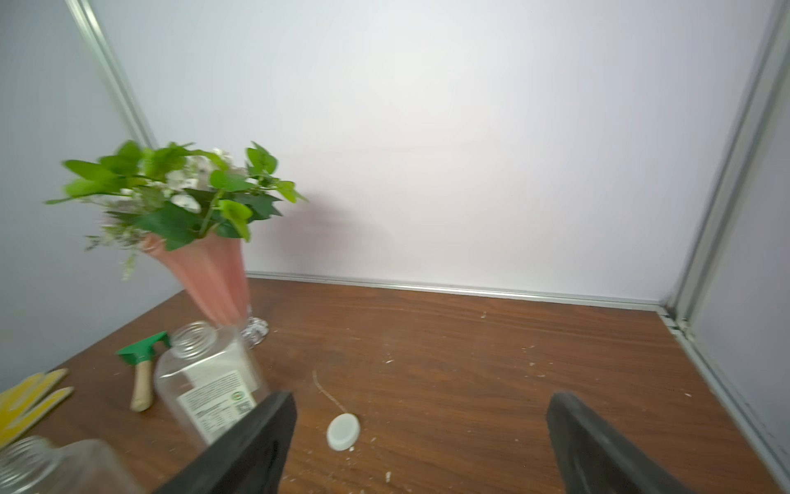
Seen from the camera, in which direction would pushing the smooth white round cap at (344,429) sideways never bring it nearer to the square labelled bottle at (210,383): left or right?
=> Right
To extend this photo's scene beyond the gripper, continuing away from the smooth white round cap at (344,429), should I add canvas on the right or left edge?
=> Right
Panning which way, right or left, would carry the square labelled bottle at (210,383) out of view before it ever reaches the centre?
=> Right
